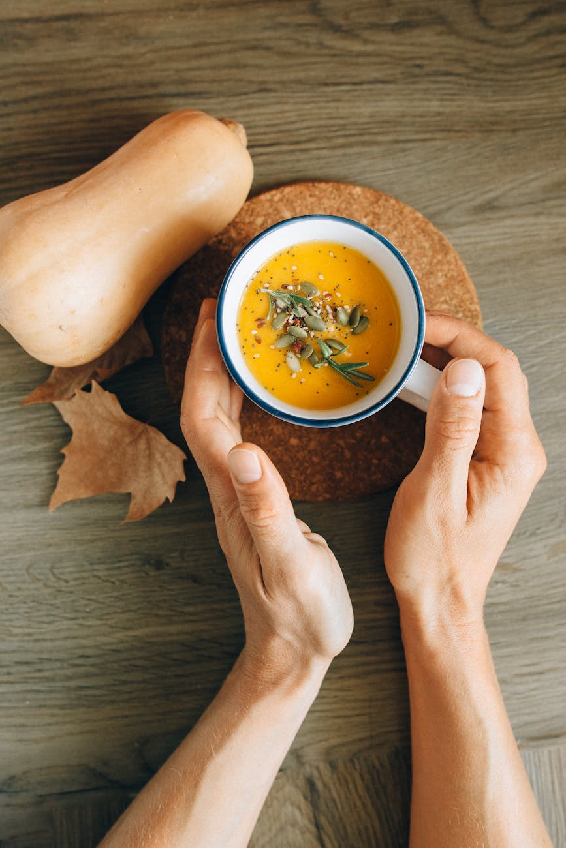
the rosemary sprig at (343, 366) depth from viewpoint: 42.7 cm
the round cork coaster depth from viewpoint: 48.0 cm
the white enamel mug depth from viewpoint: 42.5 cm
